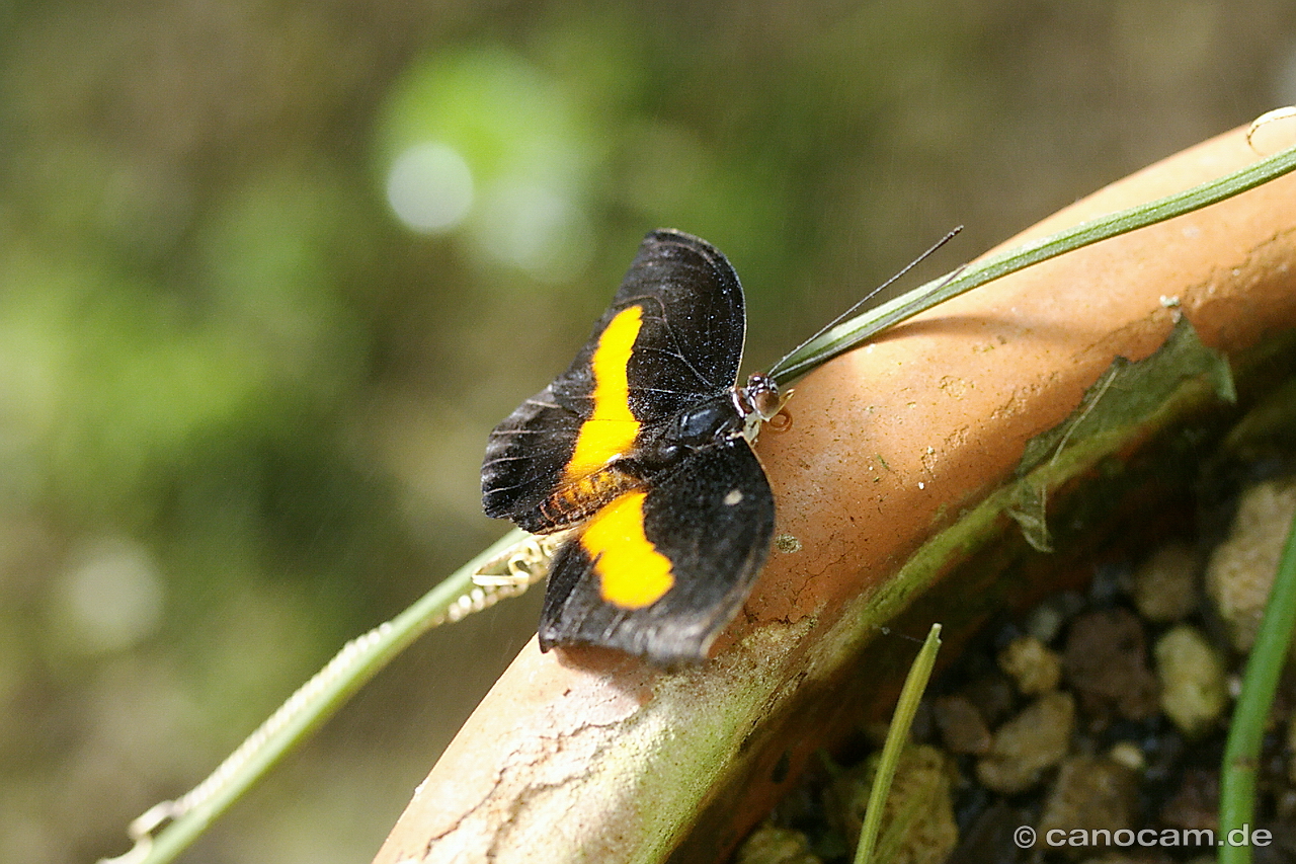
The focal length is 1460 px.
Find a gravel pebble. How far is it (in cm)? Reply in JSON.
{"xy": [1110, 665], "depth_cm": 18.0}
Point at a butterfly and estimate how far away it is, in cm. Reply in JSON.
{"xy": [649, 460], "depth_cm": 17.3}
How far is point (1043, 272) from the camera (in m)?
0.165
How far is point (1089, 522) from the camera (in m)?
0.178
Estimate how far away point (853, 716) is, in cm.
17.6
